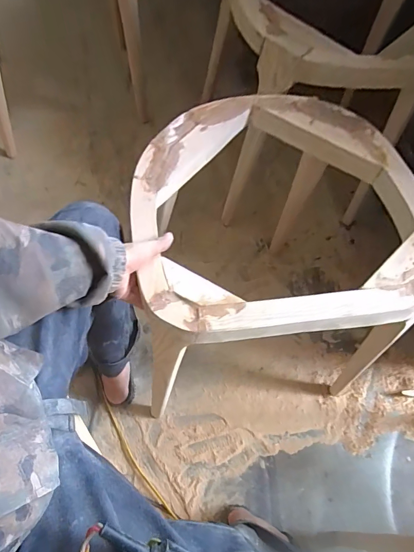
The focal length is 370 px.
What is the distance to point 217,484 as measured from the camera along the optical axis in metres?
0.83

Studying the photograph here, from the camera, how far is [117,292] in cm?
57.3

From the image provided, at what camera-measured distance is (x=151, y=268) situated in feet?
2.01

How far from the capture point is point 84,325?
0.54 m

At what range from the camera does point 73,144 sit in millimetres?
1388

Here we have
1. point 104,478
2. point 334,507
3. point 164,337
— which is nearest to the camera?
point 104,478

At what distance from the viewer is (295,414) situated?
3.147ft

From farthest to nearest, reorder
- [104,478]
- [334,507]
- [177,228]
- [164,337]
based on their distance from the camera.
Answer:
1. [177,228]
2. [334,507]
3. [164,337]
4. [104,478]

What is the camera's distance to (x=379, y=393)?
1025 millimetres

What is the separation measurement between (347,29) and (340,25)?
27mm

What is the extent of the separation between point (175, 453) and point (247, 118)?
2.458 feet

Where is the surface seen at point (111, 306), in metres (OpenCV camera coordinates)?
(-0.189, 0.069, 0.711)

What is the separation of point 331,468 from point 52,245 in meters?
0.86

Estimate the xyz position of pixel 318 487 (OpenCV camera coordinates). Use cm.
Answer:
(28.5, 54.1, 86.6)

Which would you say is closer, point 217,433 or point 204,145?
point 204,145

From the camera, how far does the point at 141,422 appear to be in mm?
895

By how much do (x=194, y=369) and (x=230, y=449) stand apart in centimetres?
24.1

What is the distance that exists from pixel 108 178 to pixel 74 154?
0.14 m

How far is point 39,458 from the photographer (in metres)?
0.31

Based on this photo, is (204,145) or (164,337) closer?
(164,337)

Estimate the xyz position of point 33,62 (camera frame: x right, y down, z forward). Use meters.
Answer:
(-0.677, -0.747, 1.619)

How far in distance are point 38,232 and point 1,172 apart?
1007 mm
